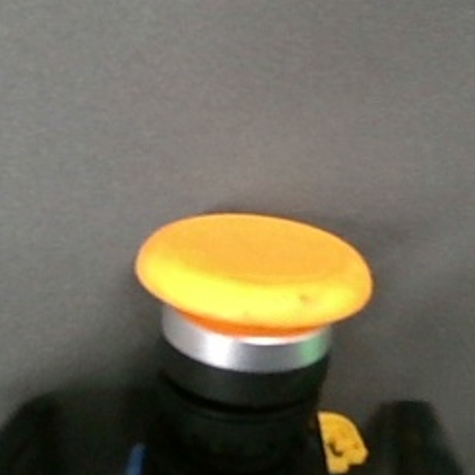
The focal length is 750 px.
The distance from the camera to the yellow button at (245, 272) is 12 centimetres.
